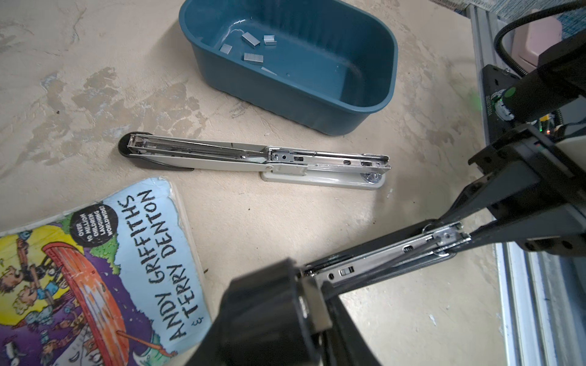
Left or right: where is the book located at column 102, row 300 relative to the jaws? Left
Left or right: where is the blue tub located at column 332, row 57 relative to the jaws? Right
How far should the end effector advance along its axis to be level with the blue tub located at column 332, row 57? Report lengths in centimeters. 30.3 cm
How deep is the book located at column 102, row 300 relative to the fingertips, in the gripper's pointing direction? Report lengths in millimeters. 37 mm
